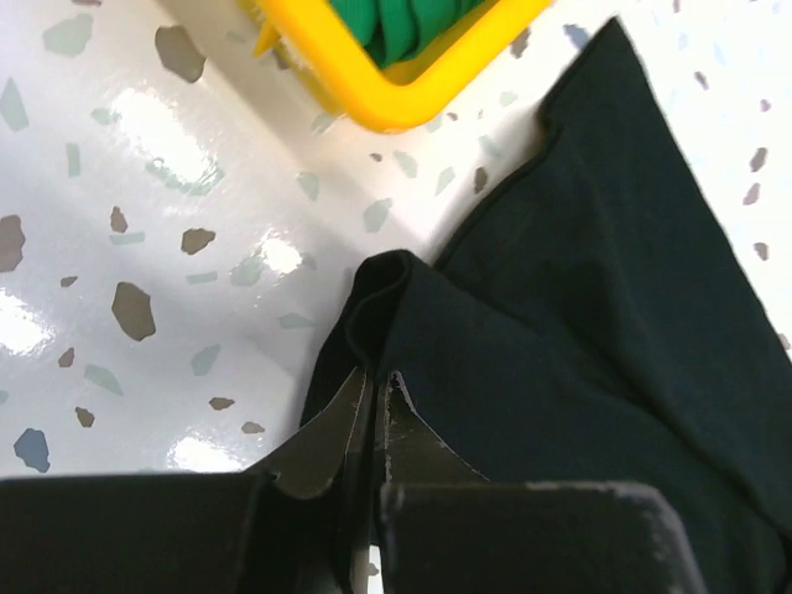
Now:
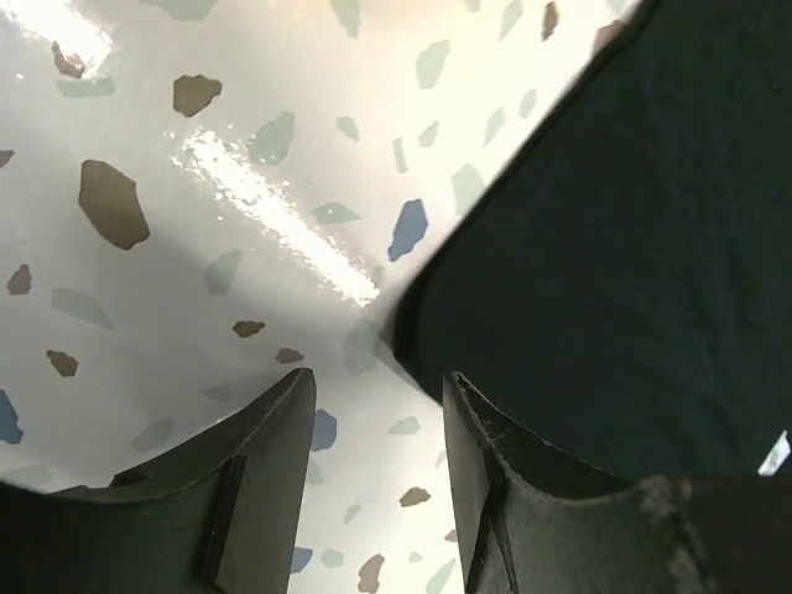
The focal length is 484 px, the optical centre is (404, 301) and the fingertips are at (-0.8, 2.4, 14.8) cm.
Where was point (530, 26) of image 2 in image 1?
[462, 184]
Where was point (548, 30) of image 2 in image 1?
[480, 186]
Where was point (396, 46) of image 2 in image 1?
[347, 204]
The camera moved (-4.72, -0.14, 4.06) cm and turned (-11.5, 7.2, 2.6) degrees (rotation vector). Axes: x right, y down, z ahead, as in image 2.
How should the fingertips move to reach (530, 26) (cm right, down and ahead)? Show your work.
Match in image 1: (462, 184)
Lens distortion: small
Corrected for the turn = (462, 184) rotated by (11.5, -7.2, -2.6) degrees = (395, 74)
Parallax in x = 395 - 530 = -135 px
Pixels from centre = 395 - 404 = -9 px
Depth = (focal length * move right - pixels from centre * move ahead) / parallax = (484 * (-4.72) - (-9) * 4.06) / (-135) = (-2284.48 - (-36.54)) / (-135) = -2247.94 / (-135) = 16.7 cm
Right of the camera = (x - centre x) * depth / focal length = (530 - 404) * 16.7 / 484 = 4.3 cm
Down from the camera = (y - centre y) * depth / focal length = (26 - 301) * 16.7 / 484 = -9.5 cm
Offset = (right, down, depth) - fingertips = (4.3, -9.5, 16.7) - (-0.8, 2.4, 14.8) = (5.1, -11.9, 1.9) cm
Between the fingers? no
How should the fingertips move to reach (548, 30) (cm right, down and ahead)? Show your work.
Match in image 1: (480, 186)
Lens distortion: small
Corrected for the turn = (480, 186) rotated by (11.5, -7.2, -2.6) degrees = (414, 76)
Parallax in x = 414 - 548 = -134 px
Pixels from centre = 414 - 404 = 10 px
Depth = (focal length * move right - pixels from centre * move ahead) / parallax = (484 * (-4.72) - 10 * 4.06) / (-134) = (-2284.48 - 40.6) / (-134) = -2325.08 / (-134) = 17.4 cm
Right of the camera = (x - centre x) * depth / focal length = (548 - 404) * 17.4 / 484 = 5.2 cm
Down from the camera = (y - centre y) * depth / focal length = (30 - 301) * 17.4 / 484 = -9.7 cm
Offset = (right, down, depth) - fingertips = (5.2, -9.7, 17.4) - (-0.8, 2.4, 14.8) = (6.0, -12.1, 2.6) cm
Between the fingers? no
